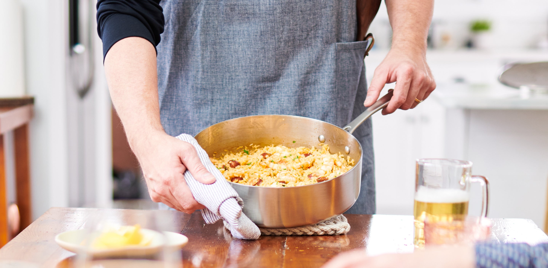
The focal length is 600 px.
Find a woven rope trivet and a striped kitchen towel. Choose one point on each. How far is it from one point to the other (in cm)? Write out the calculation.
Woven rope trivet: at (315, 228), depth ≈ 101.1 cm
Striped kitchen towel: at (218, 197), depth ≈ 93.0 cm
Offset in the image plane ≈ 16.8 cm
Depth offset = 101.1 - 93.0 = 8.1 cm
Distance = √(offset in the image plane² + depth offset²) = √(16.8² + 8.1²) = 18.7 cm
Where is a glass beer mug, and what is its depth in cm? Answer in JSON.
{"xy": [444, 193], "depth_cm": 97.0}
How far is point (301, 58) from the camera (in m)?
1.311
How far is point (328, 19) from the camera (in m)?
1.308
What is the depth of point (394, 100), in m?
1.160
